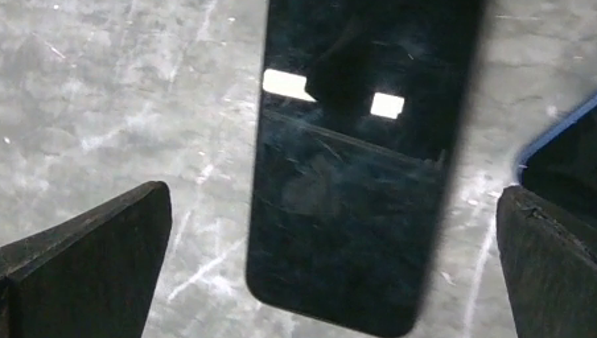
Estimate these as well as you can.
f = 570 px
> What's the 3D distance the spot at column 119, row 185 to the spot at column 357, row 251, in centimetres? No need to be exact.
approx. 10 cm
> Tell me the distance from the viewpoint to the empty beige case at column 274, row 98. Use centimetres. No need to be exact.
not visible
